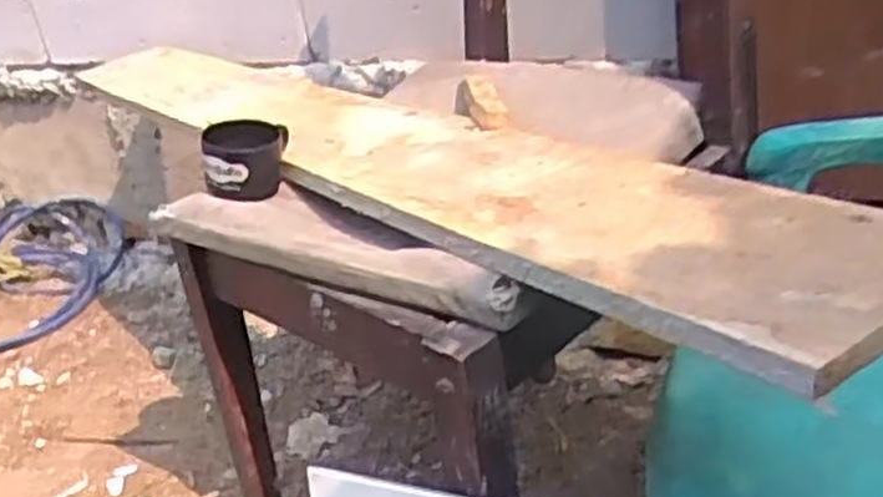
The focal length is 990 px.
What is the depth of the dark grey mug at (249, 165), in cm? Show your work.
Opposite edges: (199, 139), (288, 139)
Real size ≈ 9.0 cm
Apparent size = 288 − 199 = 89 px
Depth = focal length × real size ÷ apparent size = 990 × 9.0 ÷ 89 = 100.1 cm
